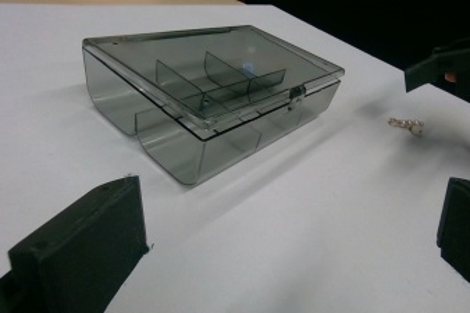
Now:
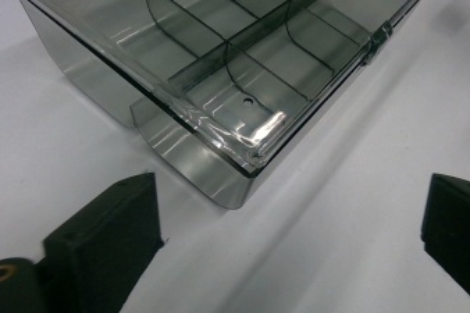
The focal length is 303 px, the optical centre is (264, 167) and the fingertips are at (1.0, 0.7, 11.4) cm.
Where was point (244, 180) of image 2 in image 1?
[199, 144]
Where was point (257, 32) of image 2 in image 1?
[227, 95]
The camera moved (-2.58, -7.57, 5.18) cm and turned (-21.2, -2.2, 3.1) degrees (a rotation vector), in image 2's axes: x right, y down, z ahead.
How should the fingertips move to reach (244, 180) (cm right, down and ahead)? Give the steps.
In image 1: (199, 144)
Lens distortion: small
Corrected for the turn = (199, 144) rotated by (21.2, 2.2, -3.1) degrees = (201, 27)
Parallax in y = 27 - 180 = -153 px
Pixels from centre = 27 - 167 = -140 px
Depth = (focal length * move down - pixels from centre * move ahead) / parallax = (303 * (-7.57) - (-140) * 5.18) / (-153) = (-2293.71 - (-725.2)) / (-153) = -1568.51 / (-153) = 10.3 cm
Right of the camera = (x - centre x) * depth / focal length = (244 - 264) * 10.3 / 303 = -0.7 cm
Down from the camera = (y - centre y) * depth / focal length = (180 - 167) * 10.3 / 303 = 0.4 cm
Offset = (right, down, depth) - fingertips = (-0.7, 0.4, 10.3) - (1.0, 0.7, 11.4) = (-1.7, -0.3, -1.1) cm
Is that point where the fingertips would close? yes
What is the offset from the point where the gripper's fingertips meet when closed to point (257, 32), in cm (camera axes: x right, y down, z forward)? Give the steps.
In image 1: (227, 95)
Lens distortion: small
Corrected for the turn = (227, 95) rotated by (21.2, 2.2, -3.1) degrees = (225, -39)
Parallax in y = -39 - 32 = -71 px
Pixels from centre = -39 - 167 = -206 px
Depth = (focal length * move down - pixels from centre * move ahead) / parallax = (303 * (-7.57) - (-206) * 5.18) / (-71) = (-2293.71 - (-1067.08)) / (-71) = -1226.63 / (-71) = 17.3 cm
Right of the camera = (x - centre x) * depth / focal length = (257 - 264) * 17.3 / 303 = -0.4 cm
Down from the camera = (y - centre y) * depth / focal length = (32 - 167) * 17.3 / 303 = -7.7 cm
Offset = (right, down, depth) - fingertips = (-0.4, -7.7, 17.3) - (1.0, 0.7, 11.4) = (-1.4, -8.4, 5.9) cm
Is that point where the fingertips would close? no
